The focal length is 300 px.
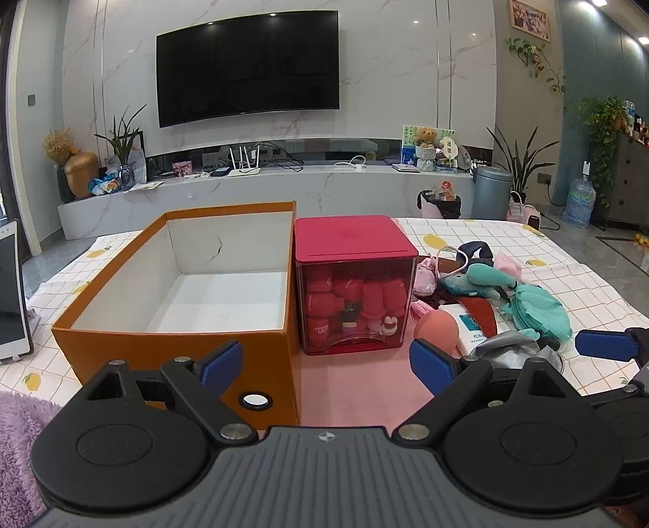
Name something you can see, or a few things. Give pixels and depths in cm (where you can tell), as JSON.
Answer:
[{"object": "red see-through box", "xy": [353, 284]}, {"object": "empty orange box", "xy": [191, 345], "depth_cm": 17.8}, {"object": "teal plush", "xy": [486, 280], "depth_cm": 36.0}, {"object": "tablet", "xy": [12, 292]}, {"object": "salmon ball", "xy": [436, 331], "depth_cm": 29.1}]

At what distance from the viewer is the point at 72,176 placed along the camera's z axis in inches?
61.05

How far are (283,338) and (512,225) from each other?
0.714 meters

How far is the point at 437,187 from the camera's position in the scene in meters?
1.521

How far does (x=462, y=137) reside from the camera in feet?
5.959

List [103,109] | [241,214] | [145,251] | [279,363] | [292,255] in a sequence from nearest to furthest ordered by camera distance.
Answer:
[279,363] → [292,255] → [145,251] → [241,214] → [103,109]

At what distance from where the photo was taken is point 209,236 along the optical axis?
1.433 feet

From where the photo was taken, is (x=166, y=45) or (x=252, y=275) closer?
(x=252, y=275)

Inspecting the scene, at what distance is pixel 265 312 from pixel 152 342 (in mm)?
204

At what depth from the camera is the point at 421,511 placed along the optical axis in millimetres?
38

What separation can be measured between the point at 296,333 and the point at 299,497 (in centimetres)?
22.7

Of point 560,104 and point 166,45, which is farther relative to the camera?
point 560,104

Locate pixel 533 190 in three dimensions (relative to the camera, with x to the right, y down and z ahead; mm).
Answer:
(1736, -675, 2039)

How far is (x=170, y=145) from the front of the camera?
175.7 cm

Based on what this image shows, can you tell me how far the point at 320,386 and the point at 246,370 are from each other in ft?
0.356

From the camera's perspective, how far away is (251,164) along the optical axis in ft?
5.936

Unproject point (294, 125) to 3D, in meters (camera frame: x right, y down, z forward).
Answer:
(-0.196, -0.924, 1.764)

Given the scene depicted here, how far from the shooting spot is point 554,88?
5.104ft
